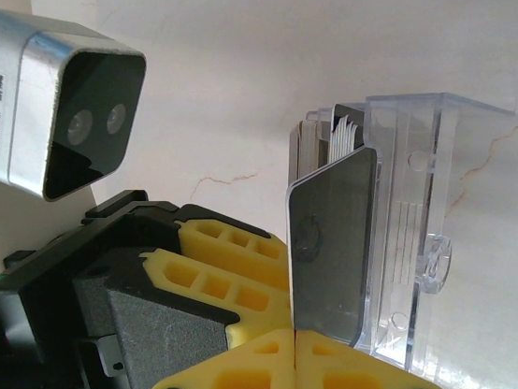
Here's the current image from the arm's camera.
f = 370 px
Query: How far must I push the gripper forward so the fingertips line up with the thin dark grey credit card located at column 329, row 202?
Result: approx. 2.8 centimeters
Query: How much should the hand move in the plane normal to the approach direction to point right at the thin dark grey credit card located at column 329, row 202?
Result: right: 0.9 centimeters; up: 2.8 centimeters
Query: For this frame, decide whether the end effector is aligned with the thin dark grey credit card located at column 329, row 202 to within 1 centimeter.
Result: nope
